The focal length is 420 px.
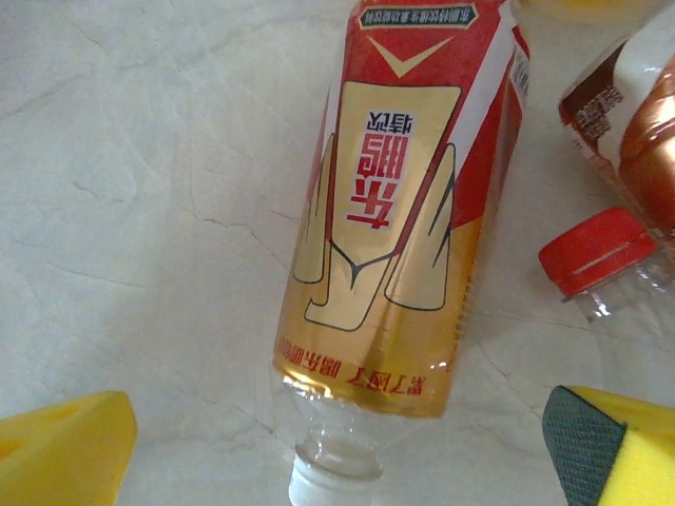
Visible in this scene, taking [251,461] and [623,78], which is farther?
[251,461]

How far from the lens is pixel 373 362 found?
0.121 meters

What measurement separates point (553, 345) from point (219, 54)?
9.10 inches

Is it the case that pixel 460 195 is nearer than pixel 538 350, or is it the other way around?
pixel 460 195

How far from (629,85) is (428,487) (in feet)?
0.519

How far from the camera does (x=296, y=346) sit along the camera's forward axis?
0.432 feet

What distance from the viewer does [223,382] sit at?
20.8cm

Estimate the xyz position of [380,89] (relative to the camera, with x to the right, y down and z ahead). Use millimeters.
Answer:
(15, -52, 130)

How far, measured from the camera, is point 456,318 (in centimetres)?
13.1

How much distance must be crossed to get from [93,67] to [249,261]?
19.0cm

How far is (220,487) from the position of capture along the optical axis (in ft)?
0.656

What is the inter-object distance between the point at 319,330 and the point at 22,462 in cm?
7.8

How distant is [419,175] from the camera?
0.122 meters

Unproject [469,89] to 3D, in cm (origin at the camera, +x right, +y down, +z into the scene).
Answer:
(4.1, -4.9, 12.2)

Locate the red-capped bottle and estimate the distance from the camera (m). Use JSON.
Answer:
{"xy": [599, 251], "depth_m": 0.121}

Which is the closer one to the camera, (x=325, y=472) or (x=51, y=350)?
(x=325, y=472)

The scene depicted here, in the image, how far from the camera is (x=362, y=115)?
0.430ft

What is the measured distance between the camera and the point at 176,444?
21.2 centimetres

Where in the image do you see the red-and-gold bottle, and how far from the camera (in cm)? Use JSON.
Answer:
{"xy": [390, 211], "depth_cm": 12.3}
